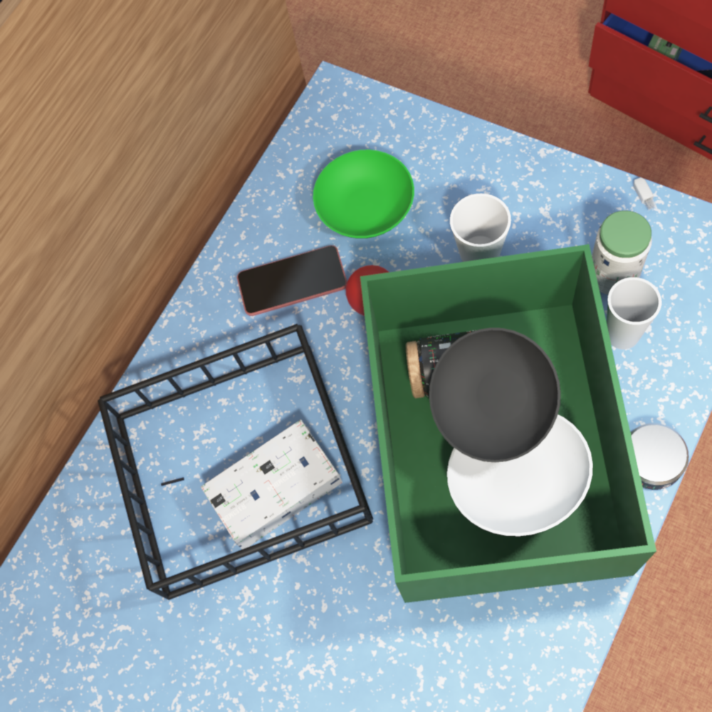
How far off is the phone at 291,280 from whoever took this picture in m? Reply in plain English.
Depth: 1.47 metres.
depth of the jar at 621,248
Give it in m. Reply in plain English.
Depth: 1.29 metres.
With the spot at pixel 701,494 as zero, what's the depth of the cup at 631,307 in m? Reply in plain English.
Estimated -0.80 metres.
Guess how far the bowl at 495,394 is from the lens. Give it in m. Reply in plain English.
About 1.24 metres.
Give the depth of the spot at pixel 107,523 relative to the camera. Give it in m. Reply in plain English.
Somewhere near 1.36 metres.
